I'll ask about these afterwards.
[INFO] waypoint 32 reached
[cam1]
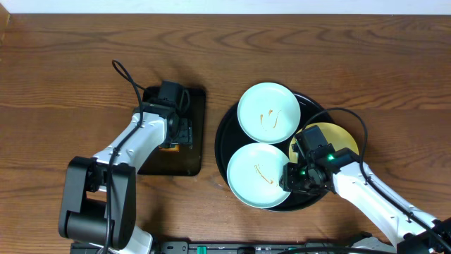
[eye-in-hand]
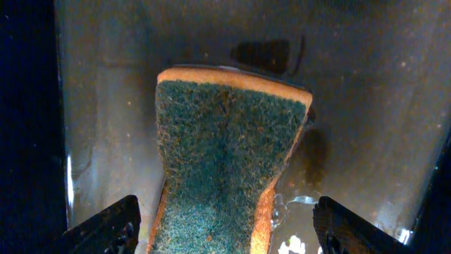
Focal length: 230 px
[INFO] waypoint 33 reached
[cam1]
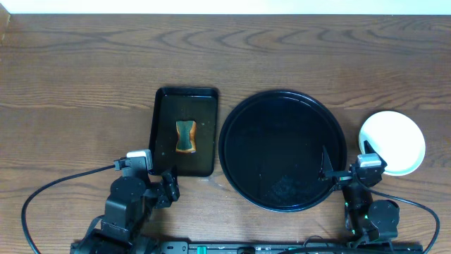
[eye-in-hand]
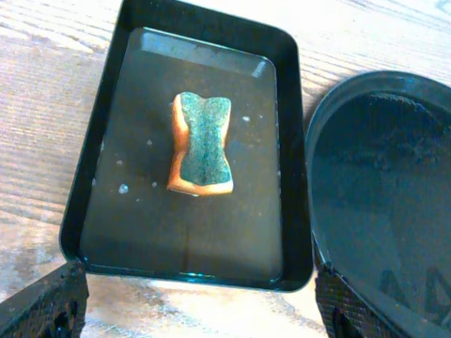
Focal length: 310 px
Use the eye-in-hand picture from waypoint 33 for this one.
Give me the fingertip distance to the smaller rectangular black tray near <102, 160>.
Close to 19.1 centimeters.

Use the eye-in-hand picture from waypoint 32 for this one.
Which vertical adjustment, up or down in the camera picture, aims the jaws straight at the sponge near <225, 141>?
Up from the camera's view.

